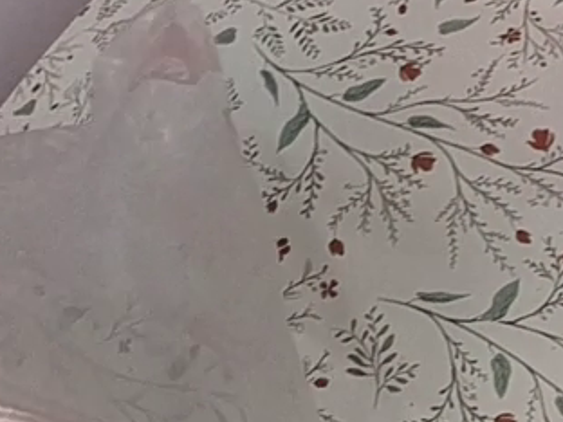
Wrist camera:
**Question:** How big is the depth gap between the point at (313,132) and the point at (522,197)? Report lengths in m. A rough figure will do.
**Answer:** 0.08

**Question:** what is distance of the point at (15,44) to the camera
Report lengths in m. A rough figure will do.
**Answer:** 0.65

**Question:** Compare the depth of the point at (370,388) and the point at (504,67); which is closer to the camera?
**Answer:** point at (370,388)

**Question:** From where this photo was taken, how far away is the point at (435,294)? Report lengths in m. A rough figure will do.
**Answer:** 0.33

**Question:** Distance of the point at (522,197) relative to the point at (15,44)? Report lengths in m. A rough figure will do.
**Answer:** 0.57

